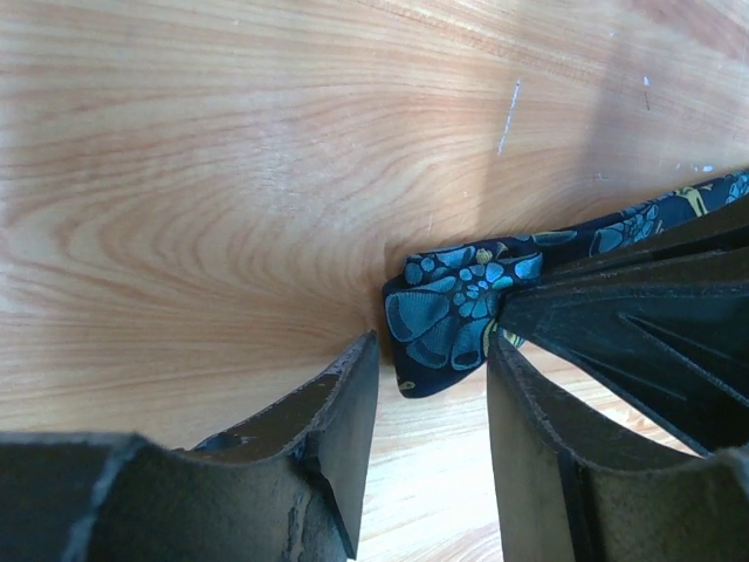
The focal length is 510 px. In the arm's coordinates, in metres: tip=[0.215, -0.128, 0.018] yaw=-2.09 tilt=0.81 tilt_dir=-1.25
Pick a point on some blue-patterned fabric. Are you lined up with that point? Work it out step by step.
Blue-patterned fabric: at (457, 280)
Where the gripper would land if it went straight down: (429, 343)
Error right in the image ~ 0.010 m
Error up in the image ~ 0.018 m
Image right, in the arm's axes = (cos(yaw), sin(yaw)) = (cos(-2.09), sin(-2.09)) = (-0.496, -0.868)
Image up, in the arm's axes = (-sin(yaw), cos(yaw)) = (0.868, -0.496)
Move = error right * image right + error up * image up = 0.010 * (-0.496, -0.868) + 0.018 * (0.868, -0.496) = (0.011, -0.018) m
Target = tip + move = (0.215, -0.128) + (0.011, -0.018) = (0.226, -0.146) m
Length of the move = sqrt(0.011**2 + (-0.018)**2) = 0.021 m
Lined up (within 0.02 m)? 0.021 >= 0.02, so no
